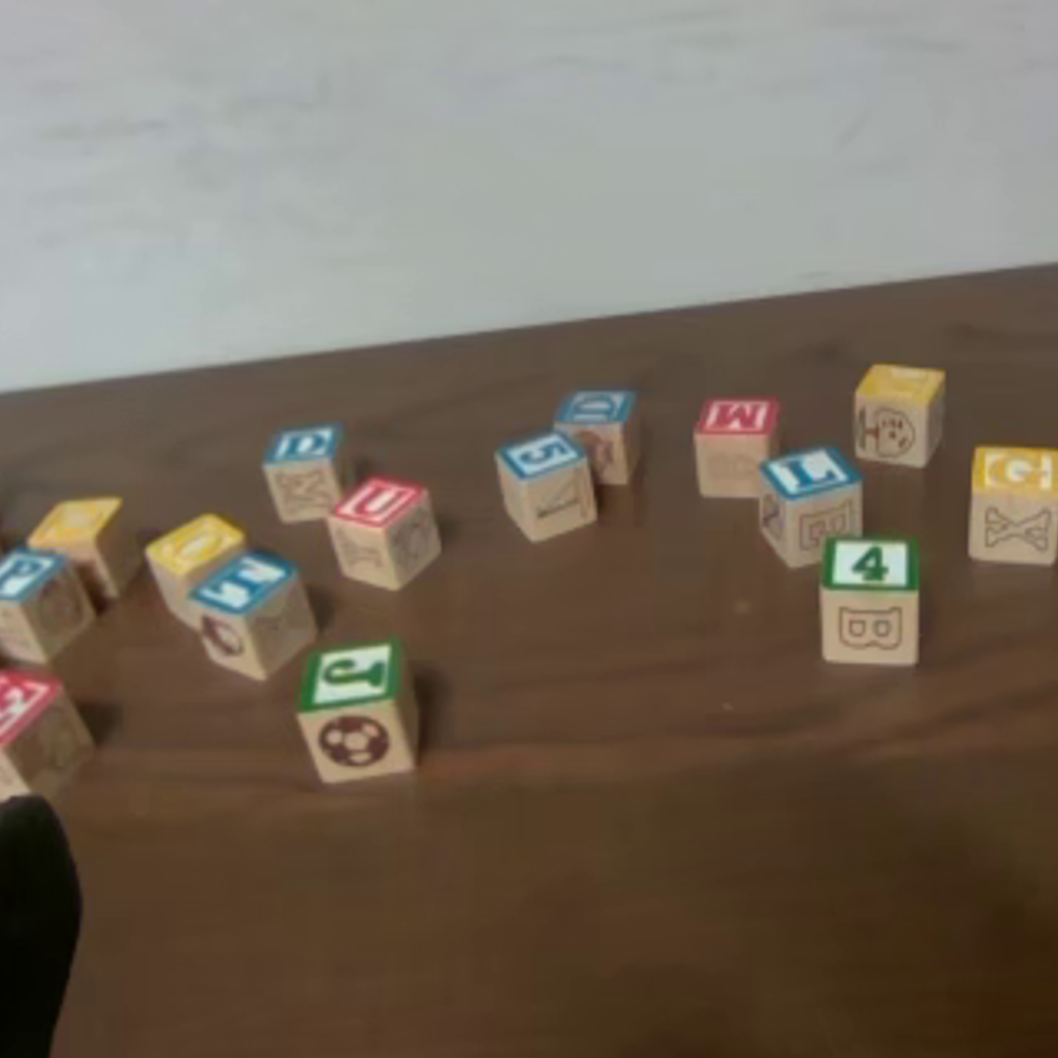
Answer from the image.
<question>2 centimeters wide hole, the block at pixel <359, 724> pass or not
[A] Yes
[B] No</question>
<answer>B</answer>
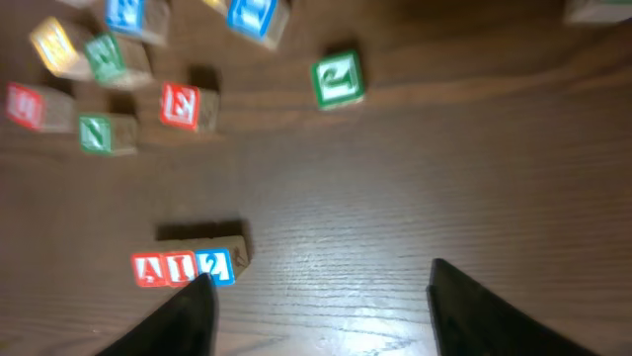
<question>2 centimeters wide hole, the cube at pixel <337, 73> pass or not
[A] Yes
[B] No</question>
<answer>B</answer>
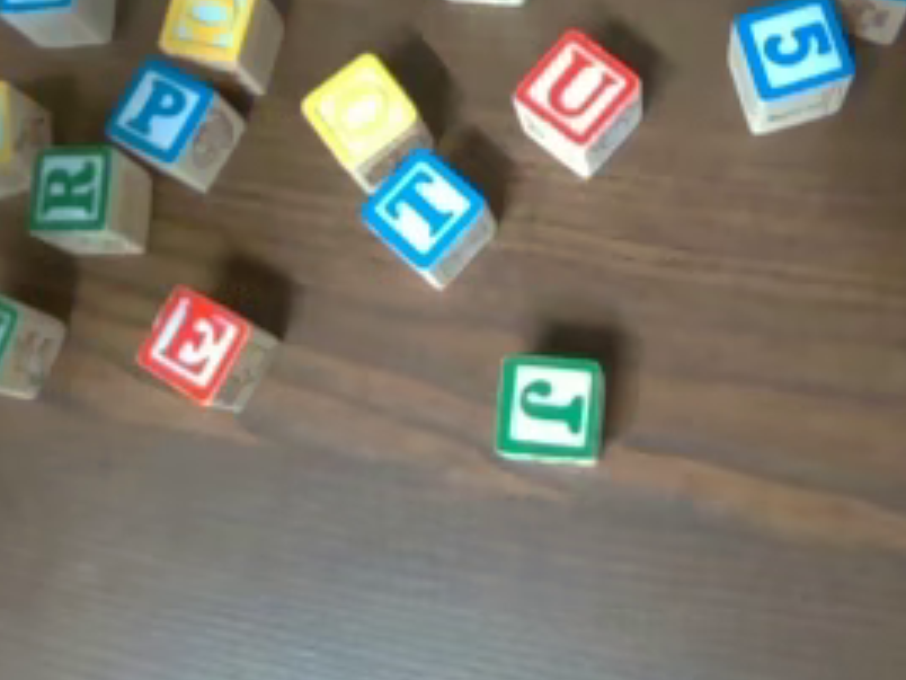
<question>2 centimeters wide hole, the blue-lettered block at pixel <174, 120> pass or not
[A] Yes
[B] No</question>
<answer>B</answer>
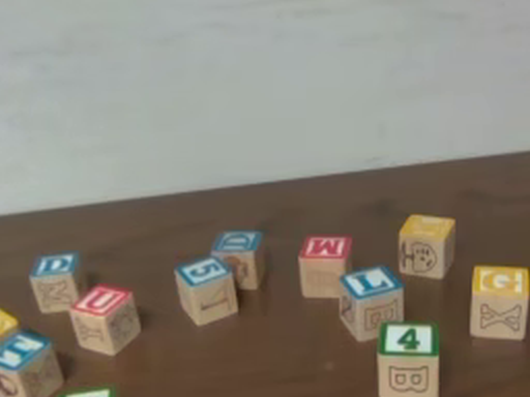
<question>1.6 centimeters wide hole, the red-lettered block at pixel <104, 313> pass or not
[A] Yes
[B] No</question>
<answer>B</answer>
